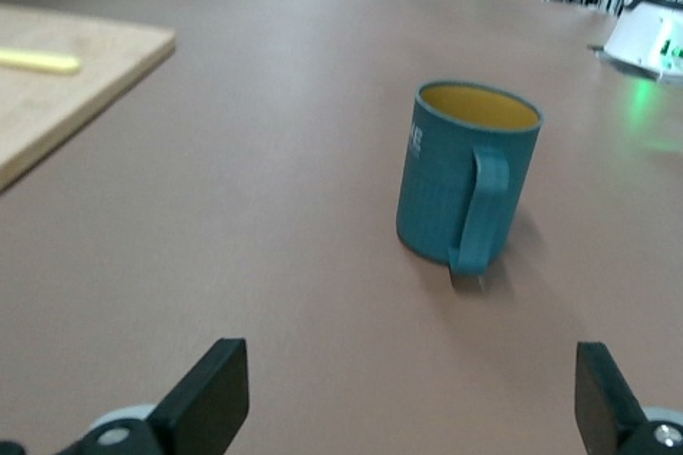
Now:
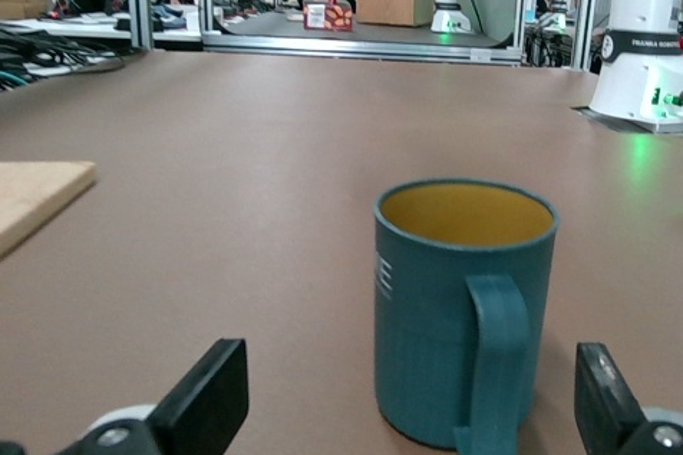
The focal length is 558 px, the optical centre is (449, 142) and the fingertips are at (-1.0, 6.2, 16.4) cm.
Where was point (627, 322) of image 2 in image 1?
[589, 217]
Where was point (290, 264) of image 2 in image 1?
[335, 136]
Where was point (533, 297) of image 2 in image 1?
[515, 167]
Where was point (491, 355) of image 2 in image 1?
[481, 197]
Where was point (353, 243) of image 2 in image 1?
[386, 128]
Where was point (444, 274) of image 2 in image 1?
[458, 143]
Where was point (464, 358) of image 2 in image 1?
[463, 201]
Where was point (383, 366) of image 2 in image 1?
[406, 204]
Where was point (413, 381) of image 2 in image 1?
[426, 214]
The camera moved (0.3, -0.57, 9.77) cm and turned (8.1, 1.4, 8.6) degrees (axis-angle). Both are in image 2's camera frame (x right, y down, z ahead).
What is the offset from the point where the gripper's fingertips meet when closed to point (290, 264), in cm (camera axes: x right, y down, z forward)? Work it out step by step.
Same point in image 1: (335, 136)
Lens distortion: small
Without the rotation = (335, 136) rotated by (-8.1, -1.4, -8.6) degrees = (326, 234)
Disparity in x = 326 - 290 = 36 px
Pixels from centre = 326 - 449 = -123 px
Depth = (focal length * move right - pixels from centre * move ahead) / disparity = (558 * 0.3 - (-123) * 9.77) / 36 = (167.4 - (-1201.71)) / 36 = 1369.11 / 36 = 38.0 cm
Right of the camera = (x - centre x) * depth / focal length = (290 - 449) * 38.0 / 558 = -10.8 cm
Down from the camera = (y - centre y) * depth / focal length = (264 - 142) * 38.0 / 558 = 8.3 cm
Offset = (right, down, depth) - fingertips = (-10.8, 8.3, 38.0) - (-1.0, 6.2, 16.4) = (-9.8, 2.1, 21.6) cm
Between the fingers? no
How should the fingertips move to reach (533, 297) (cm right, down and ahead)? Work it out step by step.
Same point in image 1: (515, 167)
Lens distortion: small
Without the rotation = (515, 167) rotated by (-8.1, -1.4, -8.6) degrees = (511, 237)
Disparity in y = 237 - 297 = -60 px
Pixels from centre = 237 - 142 = 95 px
Depth = (focal length * move down - pixels from centre * move ahead) / disparity = (558 * (-0.57) - 95 * 9.77) / (-60) = (-318.06 - 928.15) / (-60) = -1246.21 / (-60) = 20.8 cm
Right of the camera = (x - centre x) * depth / focal length = (533 - 449) * 20.8 / 558 = 3.1 cm
Down from the camera = (y - centre y) * depth / focal length = (297 - 142) * 20.8 / 558 = 5.8 cm
Offset = (right, down, depth) - fingertips = (3.1, 5.8, 20.8) - (-1.0, 6.2, 16.4) = (4.1, -0.4, 4.4) cm
Between the fingers? no
